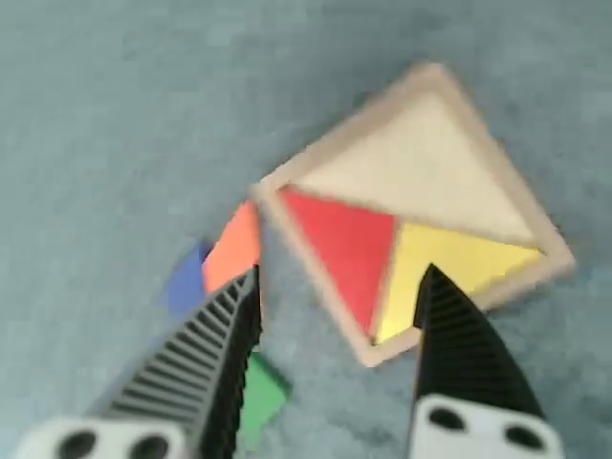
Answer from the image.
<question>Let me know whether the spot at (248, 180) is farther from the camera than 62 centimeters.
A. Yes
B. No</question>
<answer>B.</answer>
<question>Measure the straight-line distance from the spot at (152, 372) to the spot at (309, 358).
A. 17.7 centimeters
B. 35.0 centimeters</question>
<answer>A.</answer>
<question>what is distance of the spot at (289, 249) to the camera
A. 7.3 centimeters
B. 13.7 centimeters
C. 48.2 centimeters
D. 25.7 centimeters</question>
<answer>D.</answer>
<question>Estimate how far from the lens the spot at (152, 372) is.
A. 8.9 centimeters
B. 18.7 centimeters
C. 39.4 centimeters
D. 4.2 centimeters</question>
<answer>A.</answer>
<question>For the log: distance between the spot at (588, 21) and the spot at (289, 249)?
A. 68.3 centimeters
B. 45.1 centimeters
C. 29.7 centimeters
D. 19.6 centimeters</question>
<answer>D.</answer>
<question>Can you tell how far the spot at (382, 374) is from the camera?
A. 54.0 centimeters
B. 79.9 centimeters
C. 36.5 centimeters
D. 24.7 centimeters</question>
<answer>D.</answer>
